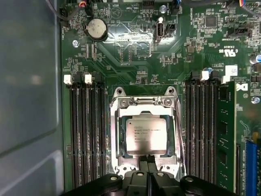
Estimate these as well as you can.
What width must the gripper clear to close on the chip at (146, 137)? Measure in cm. Answer in a sentence. A grasp on the chip at (146, 137) requires a jaw opening of about 4.3 cm.
Tell me the distance between the silver cover at (114, 135) and the chip at (146, 137). Measure in cm. Answer in a sentence. The Euclidean distance from the silver cover at (114, 135) to the chip at (146, 137) measures 3.4 cm.
What depth does the camera see the chip at (146, 137) at? Measure in cm. Answer in a sentence. As far as I can tell, the chip at (146, 137) is 16.7 cm from the camera.
